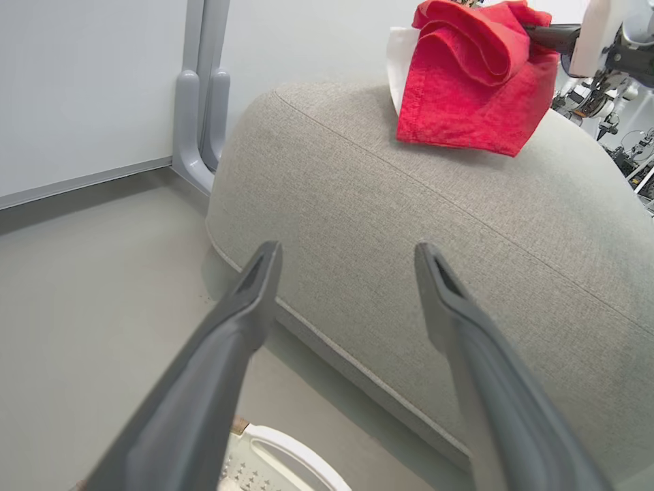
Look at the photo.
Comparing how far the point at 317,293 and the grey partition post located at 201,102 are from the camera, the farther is the grey partition post located at 201,102.
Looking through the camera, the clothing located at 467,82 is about 0.286 m away.
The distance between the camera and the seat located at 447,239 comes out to 0.287 m.
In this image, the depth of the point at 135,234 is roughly 0.557 m.
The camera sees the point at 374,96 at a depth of 0.364 m.
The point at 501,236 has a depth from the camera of 0.280 m.
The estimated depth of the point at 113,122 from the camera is 0.490 m.
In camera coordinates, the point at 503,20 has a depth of 0.321 m.
